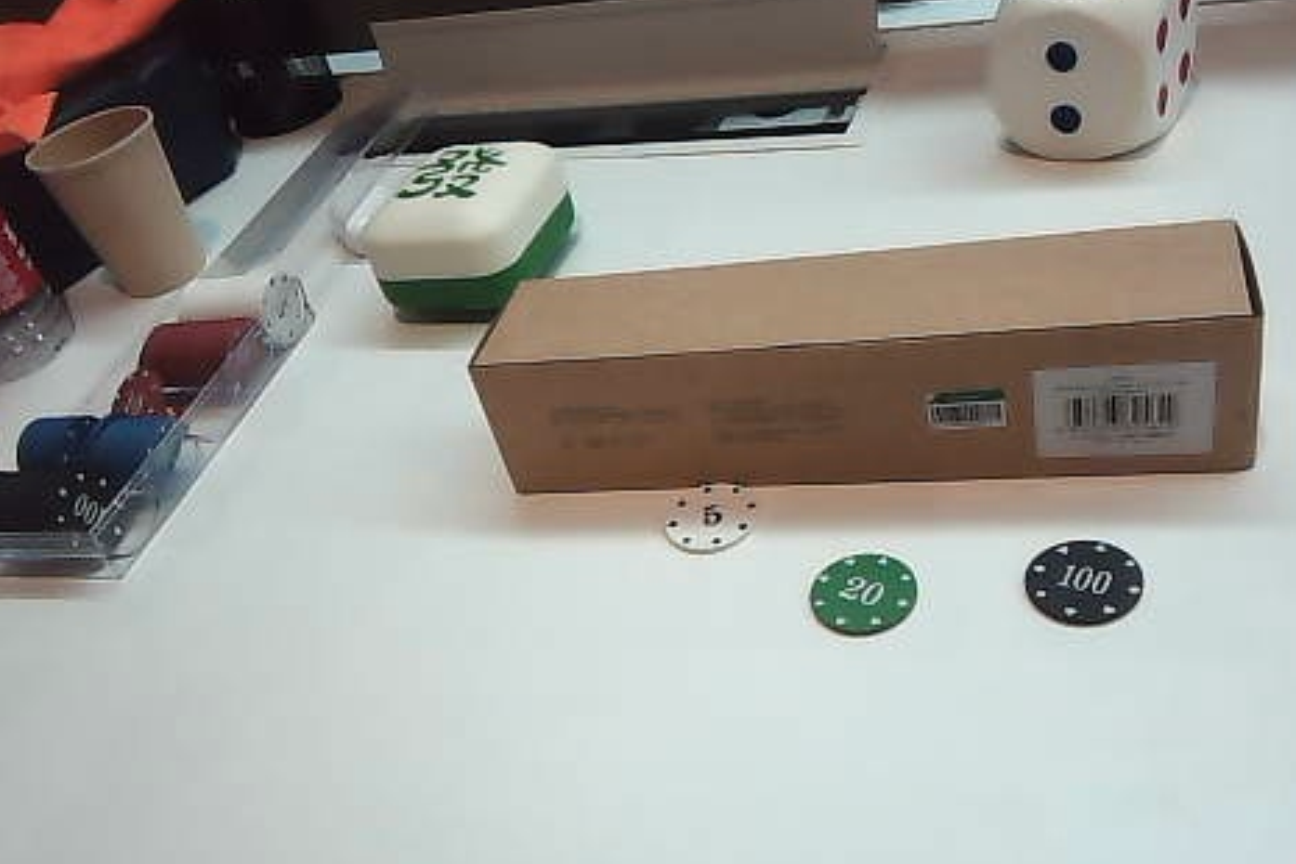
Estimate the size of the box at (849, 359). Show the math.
True size ≈ 29.0 cm
Opposite edges: (472, 373), (1260, 344)
Size in the image = √((1260 − 472)² + (373 − 344)²) = 789 px
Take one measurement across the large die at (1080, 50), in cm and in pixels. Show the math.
True size ≈ 10.1 cm
Opposite edges: (990, 50), (1194, 50)
Size in the image = 1194 − 990 = 204 px
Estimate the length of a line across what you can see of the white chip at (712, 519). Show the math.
True size ≈ 3.6 cm
Opposite edges: (667, 519), (753, 519)
Size in the image = 753 − 667 = 86 px
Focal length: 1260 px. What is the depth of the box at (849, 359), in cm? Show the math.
Depth = focal length × true size / size in the image = 1260 × 29.0 / 789 = 46.3 cm
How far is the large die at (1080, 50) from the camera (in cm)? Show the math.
Depth = focal length × true size / size in the image = 1260 × 10.1 / 204 = 62.4 cm
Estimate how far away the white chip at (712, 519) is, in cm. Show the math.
Depth = focal length × true size / size in the image = 1260 × 3.6 / 86 = 52.7 cm
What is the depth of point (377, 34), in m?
0.916
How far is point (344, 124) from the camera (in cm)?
91.6
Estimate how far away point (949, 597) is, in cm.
44.8
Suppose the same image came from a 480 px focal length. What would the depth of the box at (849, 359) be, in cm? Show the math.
Depth = focal length × true size / size in the image = 480 × 29.0 / 789 = 17.6 cm
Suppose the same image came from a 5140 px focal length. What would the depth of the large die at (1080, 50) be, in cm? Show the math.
Depth = focal length × true size / size in the image = 5140 × 10.1 / 204 = 254.5 cm
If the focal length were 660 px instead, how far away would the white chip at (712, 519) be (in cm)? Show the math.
Depth = focal length × true size / size in the image = 660 × 3.6 / 86 = 27.6 cm
